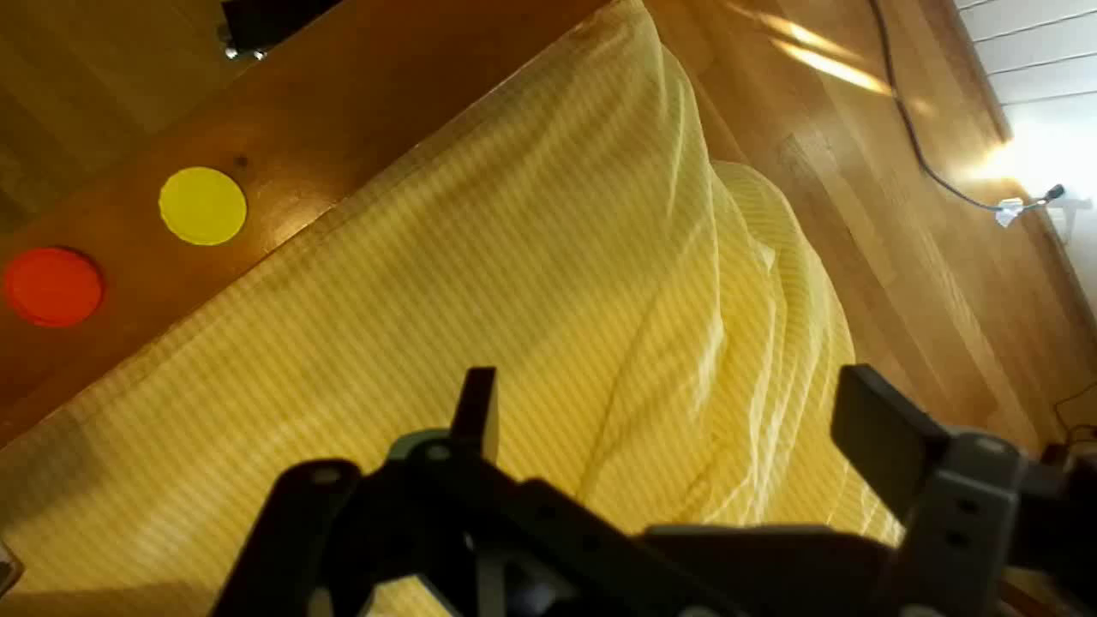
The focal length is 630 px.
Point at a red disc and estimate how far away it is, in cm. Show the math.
Pixel: (54, 288)
Edges: (53, 247), (53, 327)
Span in pixels = 327 - 247 = 80 px
Real span ≈ 4.4 cm
Distance = focal length × real span / span in pixels = 630 × 4.4 / 80 = 34.6 cm
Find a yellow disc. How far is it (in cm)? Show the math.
Pixel: (203, 205)
Edges: (202, 167), (202, 245)
Span in pixels = 245 - 167 = 78 px
Real span ≈ 4.4 cm
Distance = focal length × real span / span in pixels = 630 × 4.4 / 78 = 35.5 cm
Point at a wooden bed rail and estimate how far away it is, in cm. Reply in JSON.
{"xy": [301, 146], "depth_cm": 36.8}
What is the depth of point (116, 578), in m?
0.375
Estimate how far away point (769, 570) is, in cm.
8.8
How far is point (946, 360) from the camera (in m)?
1.784
